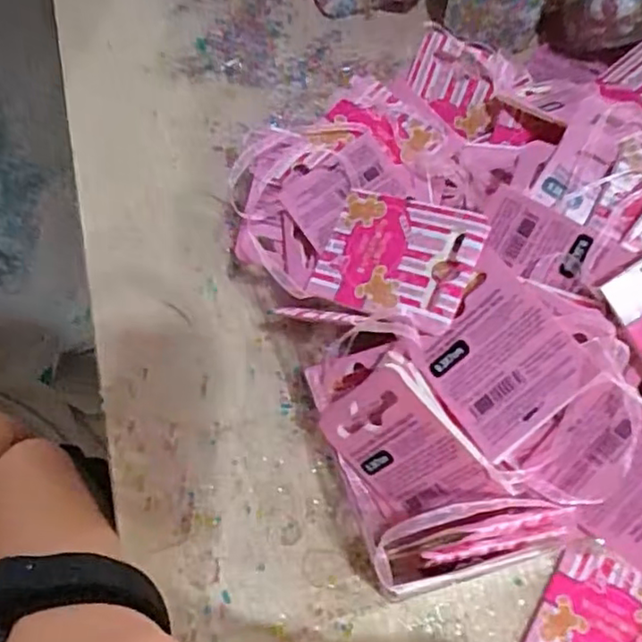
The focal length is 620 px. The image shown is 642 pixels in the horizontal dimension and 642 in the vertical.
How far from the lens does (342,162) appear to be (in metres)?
0.243

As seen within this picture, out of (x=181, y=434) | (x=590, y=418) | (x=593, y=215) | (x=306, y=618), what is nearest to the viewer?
(x=590, y=418)

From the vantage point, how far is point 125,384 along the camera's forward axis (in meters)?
0.279

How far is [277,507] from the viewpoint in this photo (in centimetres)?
24.7

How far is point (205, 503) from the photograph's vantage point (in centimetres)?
25.0

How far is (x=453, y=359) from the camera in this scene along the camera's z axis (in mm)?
202

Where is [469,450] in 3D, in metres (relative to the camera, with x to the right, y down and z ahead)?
(0.047, 0.041, 0.188)

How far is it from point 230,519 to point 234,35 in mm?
293

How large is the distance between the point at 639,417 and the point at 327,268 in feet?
0.387

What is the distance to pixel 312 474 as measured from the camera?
0.250 m

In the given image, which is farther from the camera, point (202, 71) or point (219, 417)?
point (202, 71)

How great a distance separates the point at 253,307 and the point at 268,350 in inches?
0.98

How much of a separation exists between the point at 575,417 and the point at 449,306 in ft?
0.175

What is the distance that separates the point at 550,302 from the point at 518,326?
1.4 cm

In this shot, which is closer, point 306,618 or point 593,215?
point 593,215

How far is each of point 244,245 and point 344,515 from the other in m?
0.114

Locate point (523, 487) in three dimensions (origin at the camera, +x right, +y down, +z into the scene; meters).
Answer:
(0.063, 0.052, 0.186)

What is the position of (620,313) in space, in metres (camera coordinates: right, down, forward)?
(0.095, -0.002, 0.187)

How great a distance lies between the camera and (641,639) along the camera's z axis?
0.208 metres

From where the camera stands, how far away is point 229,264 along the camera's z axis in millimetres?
305

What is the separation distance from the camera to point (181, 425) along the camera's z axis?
26.8cm

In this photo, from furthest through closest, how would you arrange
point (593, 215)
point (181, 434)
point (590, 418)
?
point (181, 434) > point (593, 215) > point (590, 418)

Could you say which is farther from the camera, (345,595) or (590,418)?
(345,595)
